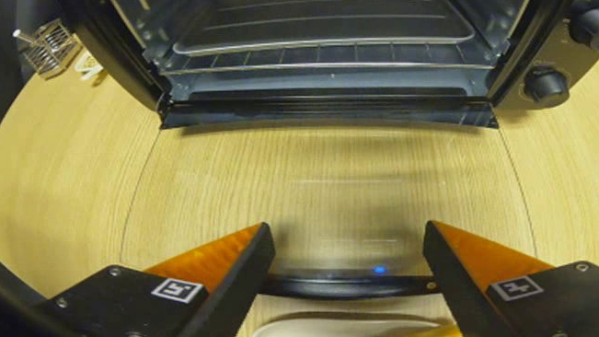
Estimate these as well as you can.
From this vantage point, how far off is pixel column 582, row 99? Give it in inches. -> 8.6
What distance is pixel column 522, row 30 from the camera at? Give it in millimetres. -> 131
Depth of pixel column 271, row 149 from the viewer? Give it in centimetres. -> 24.9
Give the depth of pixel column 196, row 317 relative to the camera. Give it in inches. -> 3.0
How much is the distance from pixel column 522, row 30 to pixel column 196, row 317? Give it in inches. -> 9.2
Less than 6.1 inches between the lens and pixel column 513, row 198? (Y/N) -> N
